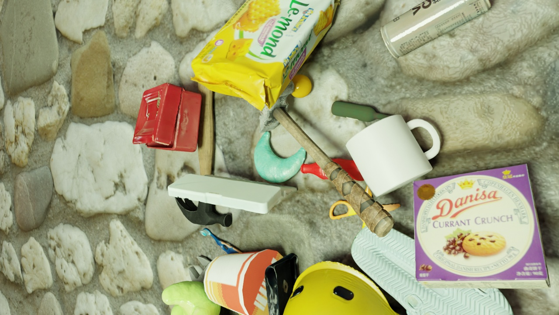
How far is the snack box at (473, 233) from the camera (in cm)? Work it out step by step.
Edge pixels: (414, 228), (539, 227)
Real span parallel to the image plane ≈ 16.2 cm
Span in pixels = √((539 − 414)² + (228 − 227)²) = 125 px
Focal length ≈ 400 px
Distance from the camera = focal length × real span ÷ span in pixels = 400 × 16.2 ÷ 125 = 51.8 cm
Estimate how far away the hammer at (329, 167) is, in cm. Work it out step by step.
Edge pixels: (275, 102), (393, 226)
Real span parallel to the image plane ≈ 26.8 cm
Span in pixels = √((393 − 275)² + (226 − 102)²) = 171 px
Distance from the camera = focal length × real span ÷ span in pixels = 400 × 26.8 ÷ 171 = 62.7 cm
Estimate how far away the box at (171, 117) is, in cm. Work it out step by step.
Edge pixels: (137, 117), (200, 117)
Real span parallel to the image plane ≈ 13.1 cm
Span in pixels = 200 − 137 = 63 px
Distance from the camera = focal length × real span ÷ span in pixels = 400 × 13.1 ÷ 63 = 83.2 cm
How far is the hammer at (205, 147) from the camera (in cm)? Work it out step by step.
Edge pixels: (199, 84), (220, 225)
Real span parallel to the image plane ≈ 30.0 cm
Span in pixels = √((220 − 199)² + (225 − 84)²) = 143 px
Distance from the camera = focal length × real span ÷ span in pixels = 400 × 30.0 ÷ 143 = 83.9 cm
